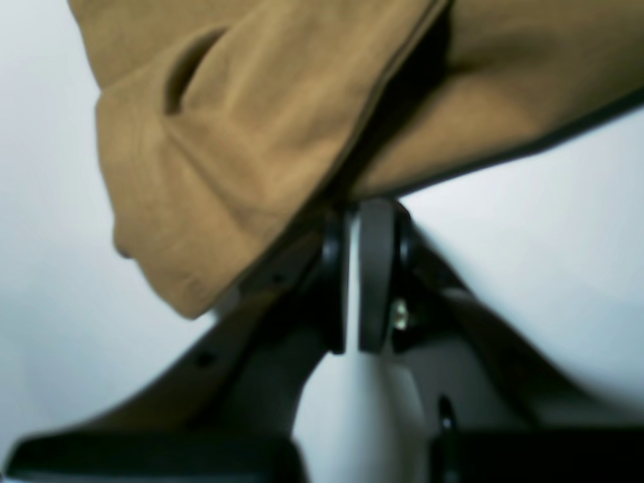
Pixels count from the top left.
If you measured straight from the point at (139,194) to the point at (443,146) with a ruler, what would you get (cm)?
11.8 cm.
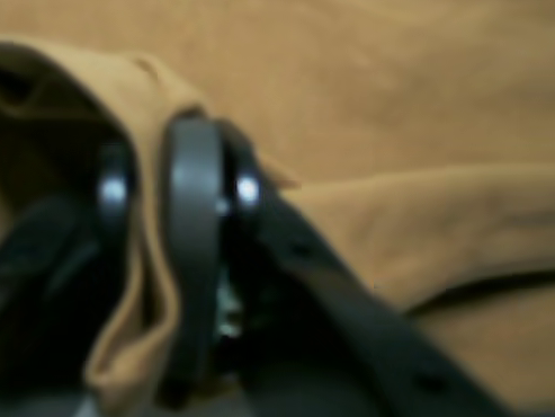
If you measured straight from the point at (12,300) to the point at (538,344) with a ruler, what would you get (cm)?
16.9 cm.
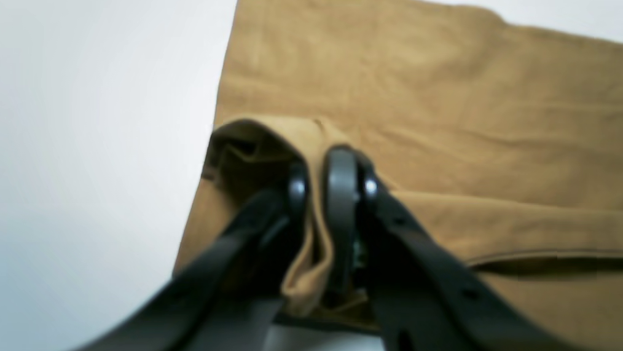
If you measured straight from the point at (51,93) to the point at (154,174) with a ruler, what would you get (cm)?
8.5 cm.
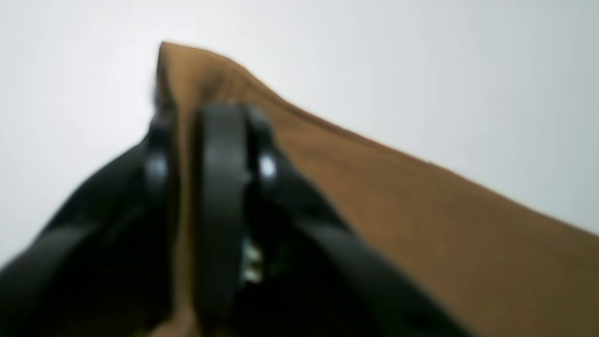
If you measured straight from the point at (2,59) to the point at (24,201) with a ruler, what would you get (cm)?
3.4 cm.
